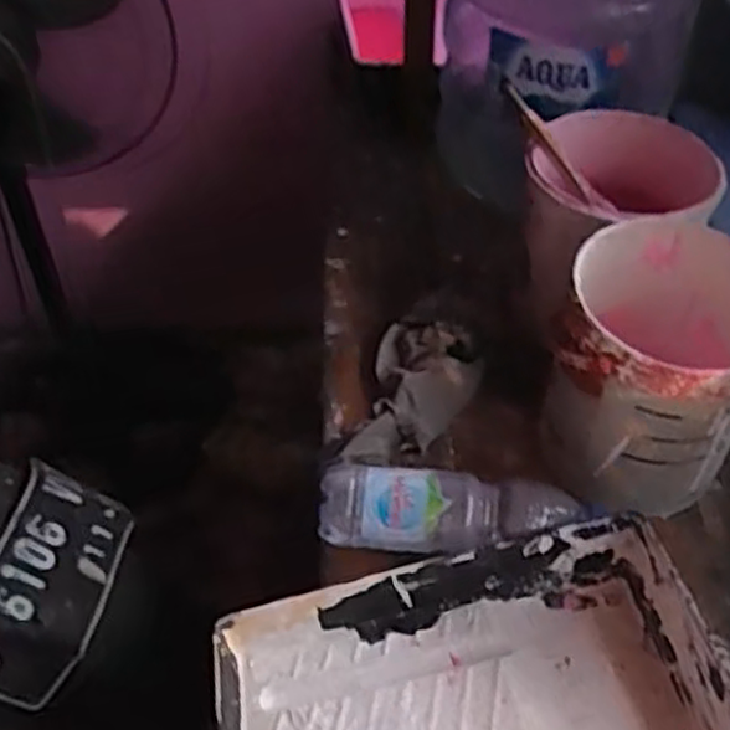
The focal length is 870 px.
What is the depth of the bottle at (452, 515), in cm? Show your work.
Edges: (320, 502), (586, 516)
True size ≈ 22.1 cm
Apparent size = √((586 - 320)² + (516 - 502)²) = 266 px
Depth = focal length × true size / apparent size = 870 × 22.1 / 266 = 72.3 cm
